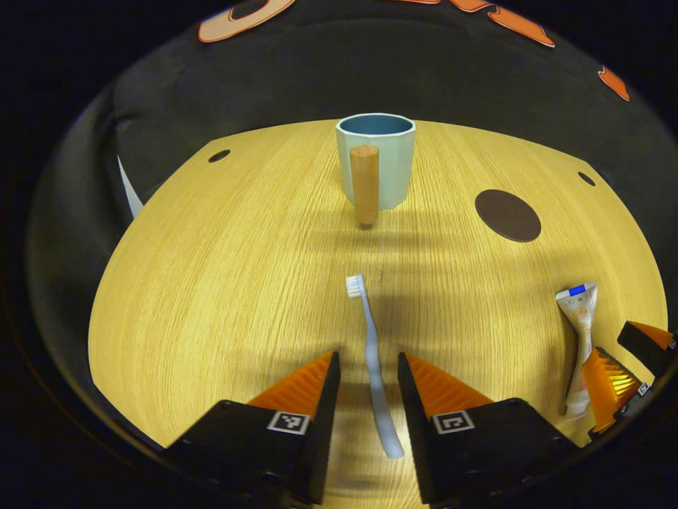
The surface at (x=441, y=370) and the surface at (x=443, y=193): how much farther off is the second one?
=> approx. 14 cm
The surface at (x=205, y=398) and the surface at (x=201, y=288): how much farther off is the second one?
=> approx. 7 cm
What's the camera depth reading for the surface at (x=231, y=283)?
=> approx. 20 cm
Estimate depth: the surface at (x=507, y=232).
=> approx. 19 cm
What's the distance to the surface at (x=219, y=274) from the camera position?
=> approx. 21 cm
how far between the surface at (x=231, y=283) and the surface at (x=201, y=288)
=> approx. 4 cm
